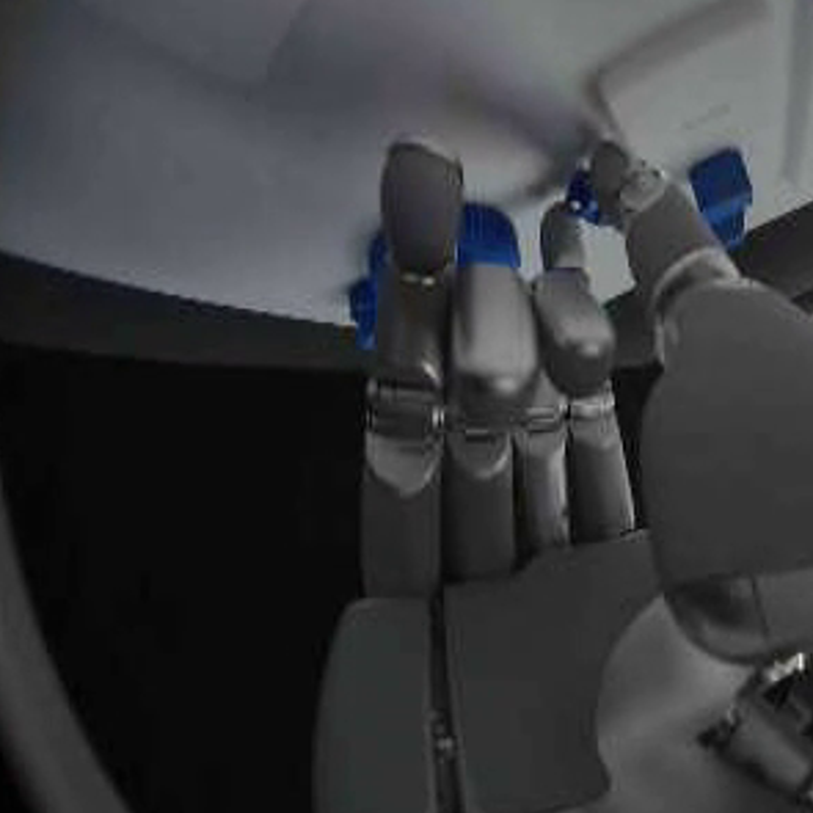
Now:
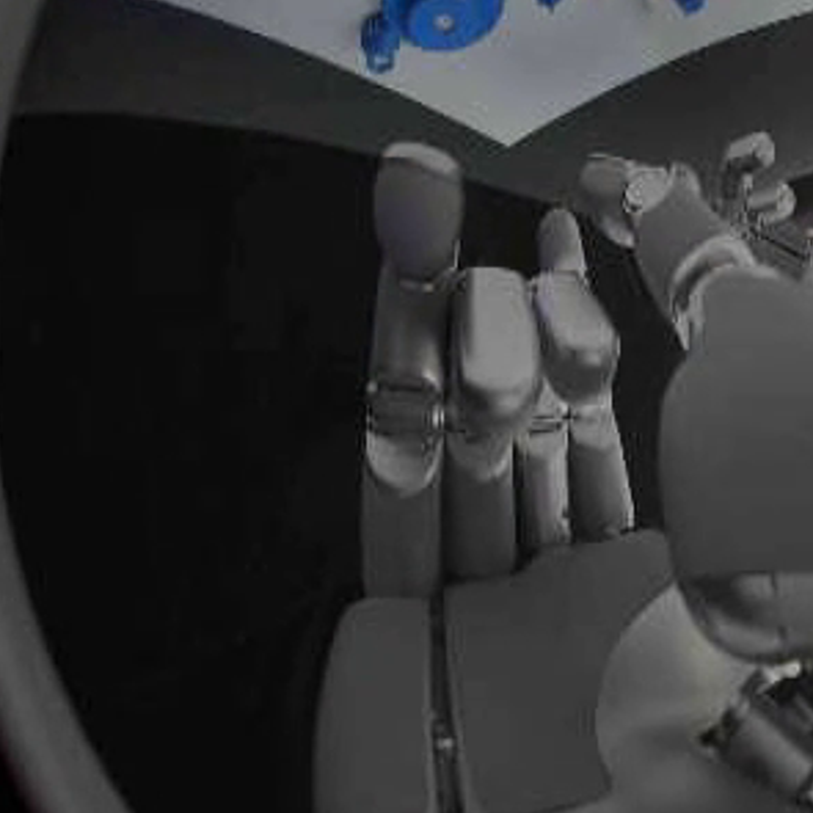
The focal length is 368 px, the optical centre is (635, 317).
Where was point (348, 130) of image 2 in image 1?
[340, 359]
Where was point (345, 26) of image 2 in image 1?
[327, 293]
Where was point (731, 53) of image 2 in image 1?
[749, 237]
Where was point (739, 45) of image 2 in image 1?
[759, 230]
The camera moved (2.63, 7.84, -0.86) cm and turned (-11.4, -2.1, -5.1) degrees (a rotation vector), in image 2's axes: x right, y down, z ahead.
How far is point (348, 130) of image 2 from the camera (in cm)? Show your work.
Match in image 1: (340, 359)
Lens distortion: too large to triangulate
Depth by eye ~ 21.6 cm
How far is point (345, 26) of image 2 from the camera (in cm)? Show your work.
Match in image 1: (327, 293)
Lens distortion: too large to triangulate
Depth by eye ~ 13.5 cm
